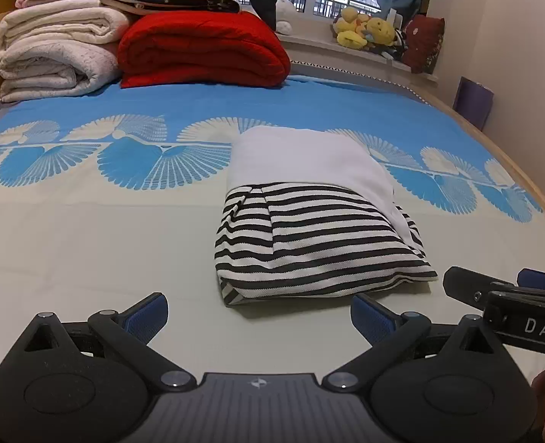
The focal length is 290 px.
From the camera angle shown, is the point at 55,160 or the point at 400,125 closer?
the point at 55,160

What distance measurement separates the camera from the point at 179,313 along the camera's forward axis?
0.276 m

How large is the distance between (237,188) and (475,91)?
1502mm

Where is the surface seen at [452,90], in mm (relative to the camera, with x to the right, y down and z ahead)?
(1044, -759, 1272)

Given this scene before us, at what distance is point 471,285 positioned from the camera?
134 mm

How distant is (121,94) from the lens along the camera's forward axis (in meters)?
0.750

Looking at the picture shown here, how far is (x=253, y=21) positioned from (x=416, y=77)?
104.4 cm

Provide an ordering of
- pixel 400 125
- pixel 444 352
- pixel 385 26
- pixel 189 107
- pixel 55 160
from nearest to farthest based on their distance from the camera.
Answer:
pixel 444 352, pixel 55 160, pixel 189 107, pixel 400 125, pixel 385 26

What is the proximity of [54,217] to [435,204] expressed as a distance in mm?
699

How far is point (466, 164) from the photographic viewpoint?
730 mm

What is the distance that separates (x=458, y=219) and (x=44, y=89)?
4.338ft

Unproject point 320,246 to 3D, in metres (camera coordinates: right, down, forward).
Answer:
(0.050, 0.026, 0.297)

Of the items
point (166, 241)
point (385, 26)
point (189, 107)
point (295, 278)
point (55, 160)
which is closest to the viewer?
point (295, 278)

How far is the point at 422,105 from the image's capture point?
1128mm

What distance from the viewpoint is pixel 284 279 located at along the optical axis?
28.0cm

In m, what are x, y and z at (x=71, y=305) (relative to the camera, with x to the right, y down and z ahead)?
(-0.229, 0.095, 0.254)

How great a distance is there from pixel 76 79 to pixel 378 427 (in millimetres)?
1092

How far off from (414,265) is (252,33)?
826mm

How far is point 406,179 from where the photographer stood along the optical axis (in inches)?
22.66

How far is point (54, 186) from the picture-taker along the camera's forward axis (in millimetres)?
396

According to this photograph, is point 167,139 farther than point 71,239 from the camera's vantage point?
Yes

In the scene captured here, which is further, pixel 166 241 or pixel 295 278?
pixel 166 241

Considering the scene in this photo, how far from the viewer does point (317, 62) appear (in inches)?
51.15
